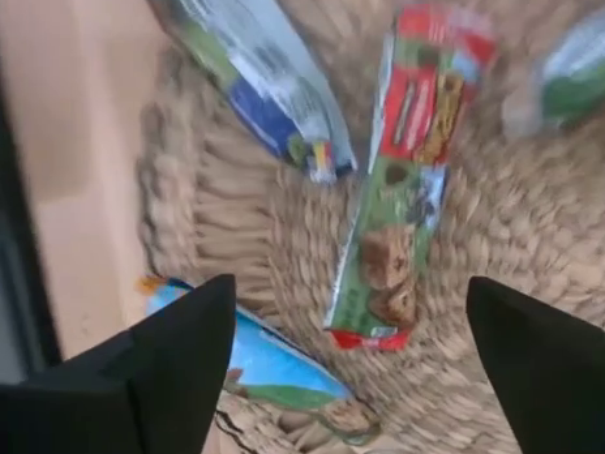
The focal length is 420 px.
Query: In this image, is pixel (x=104, y=97) over 30cm away from the camera?
Result: no
Query: Along the viewing direction, how far away is pixel (x=262, y=425)?
Result: 21.8cm
Query: Report the depth value at pixel (x=522, y=425).
Result: 8.3cm
Query: Which one is farther, camera-wise: pixel (x=475, y=165) or pixel (x=247, y=428)?
Result: pixel (x=247, y=428)
Query: What's the distance from my viewpoint to pixel (x=377, y=252)?
Result: 15.7cm
Query: Next, the distance between pixel (x=247, y=428) and pixel (x=104, y=97).
Result: 18.1cm
Query: I'd like the distance from the camera to pixel (x=346, y=321).
Result: 17.1cm
